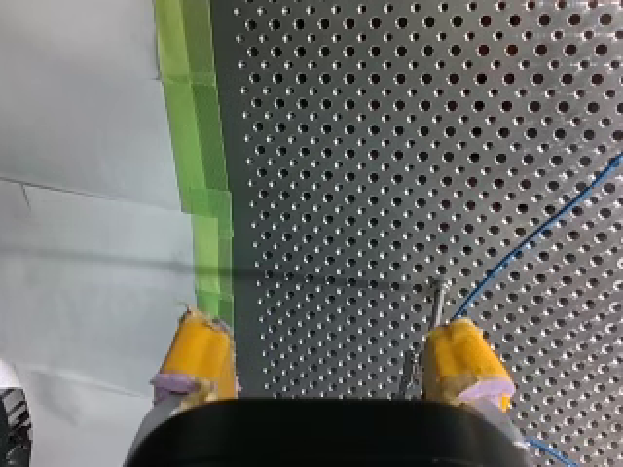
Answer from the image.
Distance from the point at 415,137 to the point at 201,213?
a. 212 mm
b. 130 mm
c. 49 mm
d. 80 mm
a.
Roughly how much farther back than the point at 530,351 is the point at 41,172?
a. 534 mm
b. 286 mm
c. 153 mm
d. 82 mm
d.
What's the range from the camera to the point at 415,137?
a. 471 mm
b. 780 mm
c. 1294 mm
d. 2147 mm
a.
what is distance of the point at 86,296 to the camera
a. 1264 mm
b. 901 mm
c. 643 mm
c.
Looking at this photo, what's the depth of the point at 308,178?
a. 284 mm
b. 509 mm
b.
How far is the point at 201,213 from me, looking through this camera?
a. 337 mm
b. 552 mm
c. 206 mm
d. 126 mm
b.
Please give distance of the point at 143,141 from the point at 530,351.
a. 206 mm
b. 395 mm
b.
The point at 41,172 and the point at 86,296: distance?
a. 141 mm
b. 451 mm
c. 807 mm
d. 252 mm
a.
